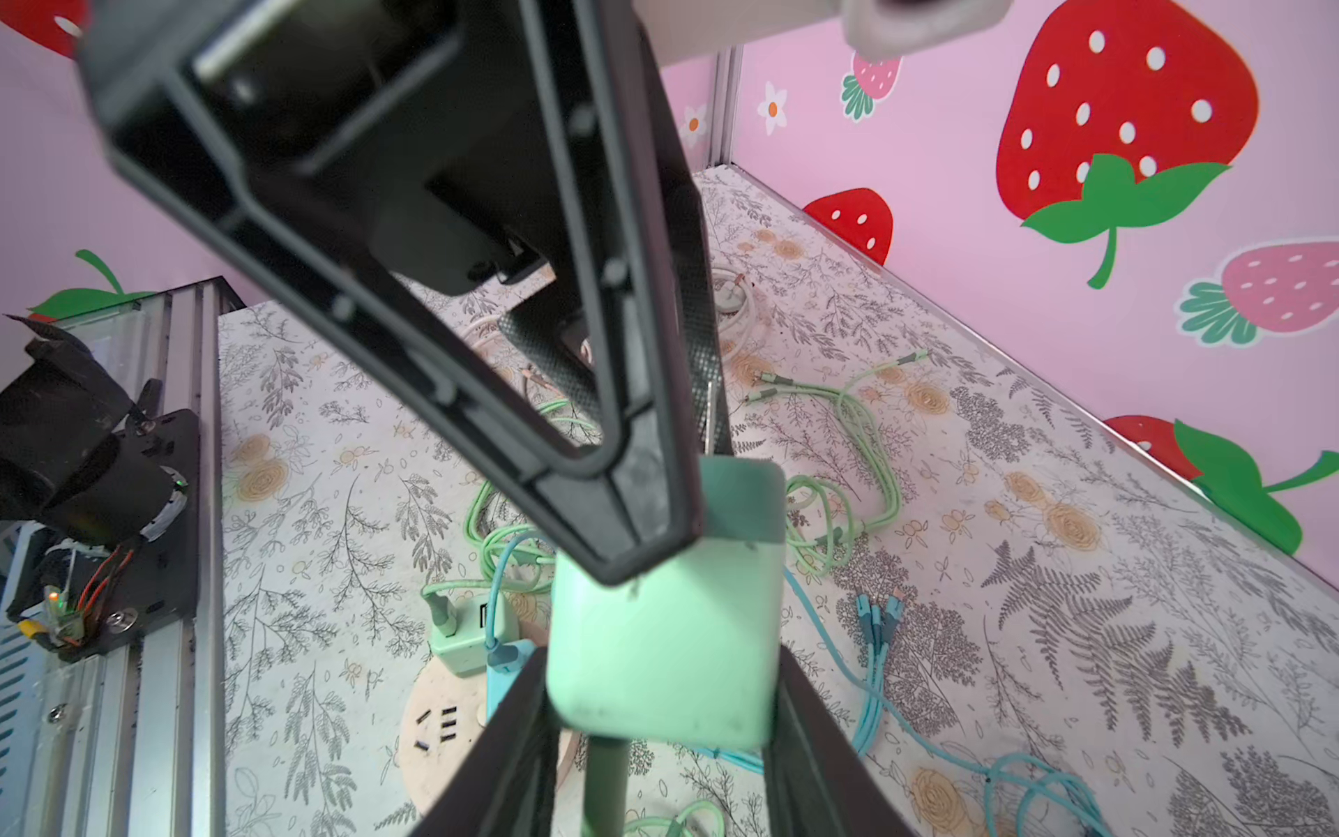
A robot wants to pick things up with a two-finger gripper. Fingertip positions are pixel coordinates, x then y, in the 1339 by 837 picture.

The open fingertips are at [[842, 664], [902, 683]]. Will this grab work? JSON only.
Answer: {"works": true}

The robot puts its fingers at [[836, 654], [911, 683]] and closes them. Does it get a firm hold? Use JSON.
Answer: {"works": true}

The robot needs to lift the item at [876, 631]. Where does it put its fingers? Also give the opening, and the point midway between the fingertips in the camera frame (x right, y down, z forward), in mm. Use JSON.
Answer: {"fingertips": [[848, 658], [899, 675]], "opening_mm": 33, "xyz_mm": [142, 162, 314]}

